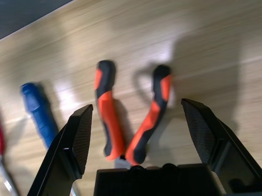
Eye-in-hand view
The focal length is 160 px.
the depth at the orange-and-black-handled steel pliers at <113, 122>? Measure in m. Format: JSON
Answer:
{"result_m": 0.170}
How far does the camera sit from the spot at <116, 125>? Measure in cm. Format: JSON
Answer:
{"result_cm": 17.2}
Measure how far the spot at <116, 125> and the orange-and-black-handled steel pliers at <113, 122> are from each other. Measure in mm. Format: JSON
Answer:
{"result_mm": 5}
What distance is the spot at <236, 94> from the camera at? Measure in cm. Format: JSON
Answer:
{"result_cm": 14.0}
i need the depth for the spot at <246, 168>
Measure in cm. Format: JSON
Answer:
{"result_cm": 6.5}
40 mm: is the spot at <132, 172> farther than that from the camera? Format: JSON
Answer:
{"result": true}
